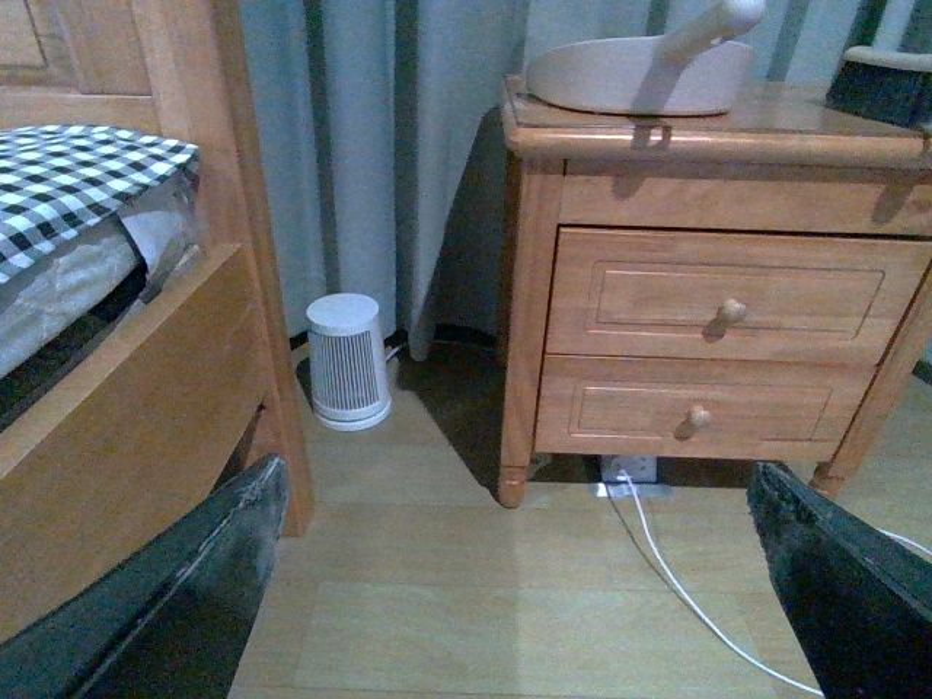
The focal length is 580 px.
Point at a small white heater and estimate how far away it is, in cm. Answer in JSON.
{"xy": [350, 363], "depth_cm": 88.7}
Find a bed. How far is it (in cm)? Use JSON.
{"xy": [86, 191], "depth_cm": 36.6}
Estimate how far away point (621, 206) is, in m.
0.56
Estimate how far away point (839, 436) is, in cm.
69.9
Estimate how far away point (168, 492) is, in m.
0.41
